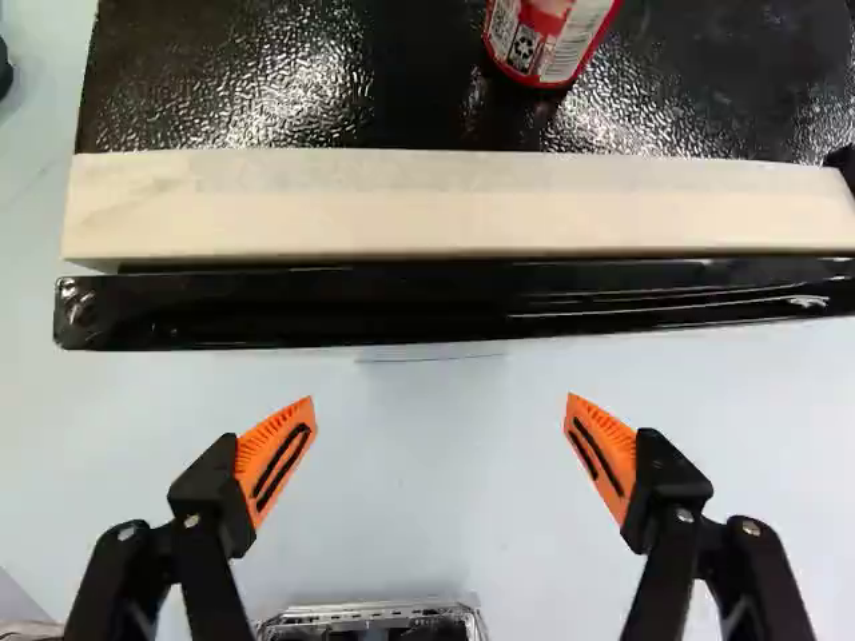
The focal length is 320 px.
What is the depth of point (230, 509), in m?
0.111
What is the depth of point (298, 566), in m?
0.846
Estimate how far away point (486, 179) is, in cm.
15.5
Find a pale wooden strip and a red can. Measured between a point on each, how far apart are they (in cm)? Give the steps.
Pale wooden strip: pixel (206, 203), depth ≈ 13.8 cm
Red can: pixel (541, 40), depth ≈ 13.8 cm
Gap across the image ≈ 16.3 cm
Depth gap = 13.8 − 13.8 = 0.0 cm
Distance = √(gap across the image² + depth gap²) = √(16.3² + 0.0²) = 16.3 cm
